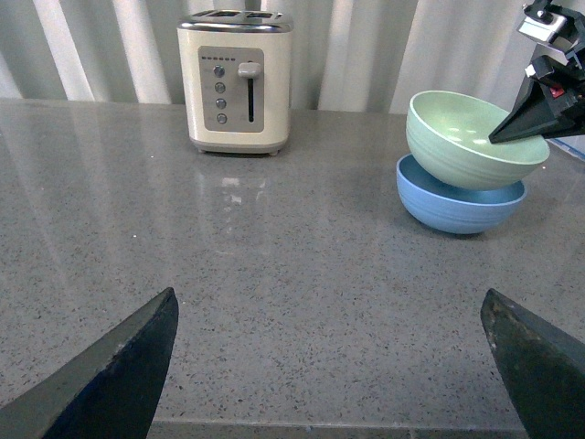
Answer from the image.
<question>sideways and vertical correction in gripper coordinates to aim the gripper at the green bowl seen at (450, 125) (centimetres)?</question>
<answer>Right: 17.8cm / down: 4.4cm.</answer>
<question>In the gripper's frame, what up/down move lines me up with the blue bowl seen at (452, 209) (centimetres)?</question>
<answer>Down: 9.2cm.</answer>
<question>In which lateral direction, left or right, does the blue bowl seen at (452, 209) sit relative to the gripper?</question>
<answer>Right.</answer>
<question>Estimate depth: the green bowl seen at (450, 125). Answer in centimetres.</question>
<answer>Approx. 42.9cm.</answer>
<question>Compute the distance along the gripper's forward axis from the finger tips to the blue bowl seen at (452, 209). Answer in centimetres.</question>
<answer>Approx. 23.1cm.</answer>
